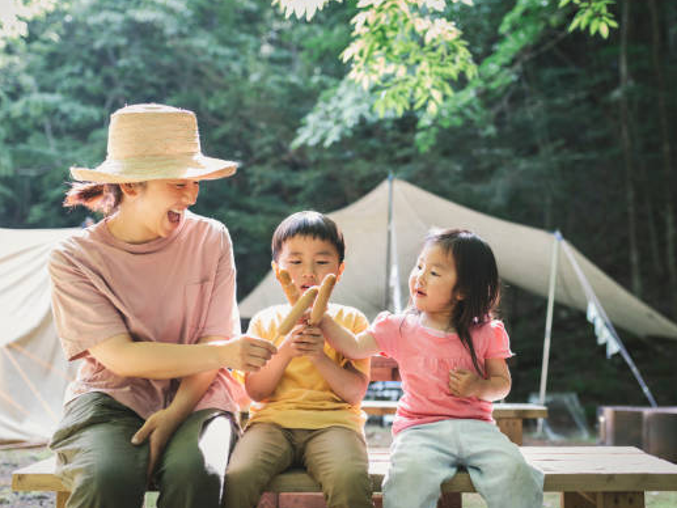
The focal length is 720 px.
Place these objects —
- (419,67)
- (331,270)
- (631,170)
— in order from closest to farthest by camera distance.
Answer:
(331,270) < (419,67) < (631,170)

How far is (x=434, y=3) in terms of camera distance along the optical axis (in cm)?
311

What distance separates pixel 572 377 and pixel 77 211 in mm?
7013

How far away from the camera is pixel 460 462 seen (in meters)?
1.69

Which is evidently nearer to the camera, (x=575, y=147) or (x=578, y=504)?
(x=578, y=504)

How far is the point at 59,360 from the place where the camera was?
449 cm

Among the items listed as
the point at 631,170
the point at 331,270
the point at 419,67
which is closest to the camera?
the point at 331,270

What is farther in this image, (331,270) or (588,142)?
(588,142)

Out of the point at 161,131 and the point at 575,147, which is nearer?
the point at 161,131

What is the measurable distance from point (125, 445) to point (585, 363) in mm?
8175

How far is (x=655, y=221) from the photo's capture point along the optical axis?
400 inches

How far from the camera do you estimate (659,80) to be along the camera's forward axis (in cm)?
910

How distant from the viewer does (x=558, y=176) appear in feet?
31.5

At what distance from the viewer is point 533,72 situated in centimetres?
1038

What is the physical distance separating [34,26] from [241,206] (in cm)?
395

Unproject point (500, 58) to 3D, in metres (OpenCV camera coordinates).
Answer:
(1.58, -1.90, 7.01)

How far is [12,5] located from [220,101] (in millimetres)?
5740

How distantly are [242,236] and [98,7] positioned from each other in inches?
151

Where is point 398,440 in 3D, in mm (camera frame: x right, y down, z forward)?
(146, 451, 1734)

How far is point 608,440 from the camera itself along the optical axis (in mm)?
4485

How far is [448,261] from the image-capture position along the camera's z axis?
6.17 feet

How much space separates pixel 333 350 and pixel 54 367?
10.2 ft

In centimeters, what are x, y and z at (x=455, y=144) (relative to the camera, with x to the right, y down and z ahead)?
(149, -140, 921)
